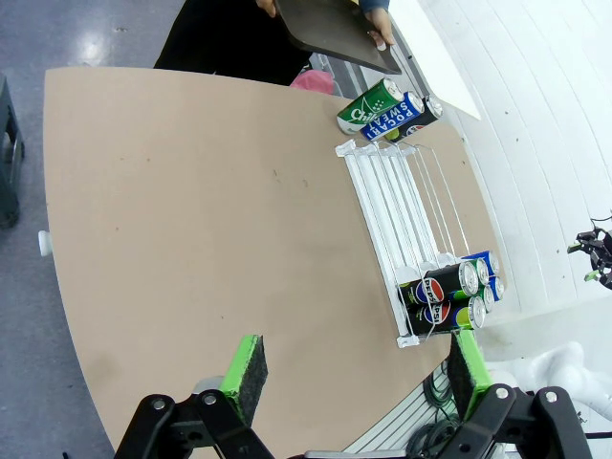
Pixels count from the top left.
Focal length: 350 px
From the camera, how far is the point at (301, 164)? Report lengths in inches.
Roughly 21.5 in
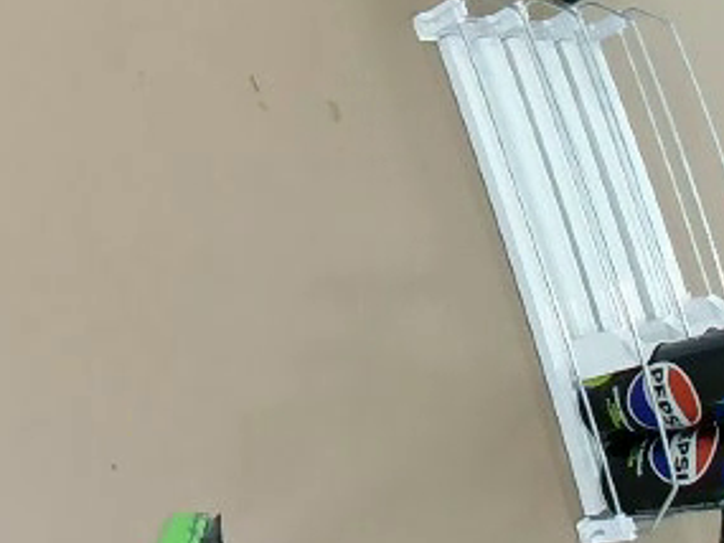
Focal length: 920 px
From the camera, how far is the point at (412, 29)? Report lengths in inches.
Roughly 23.9 in
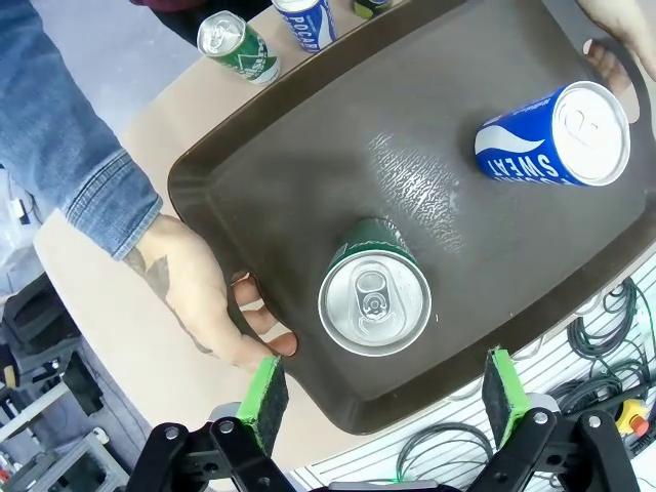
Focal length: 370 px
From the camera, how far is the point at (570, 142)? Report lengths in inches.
Roughly 5.6 in
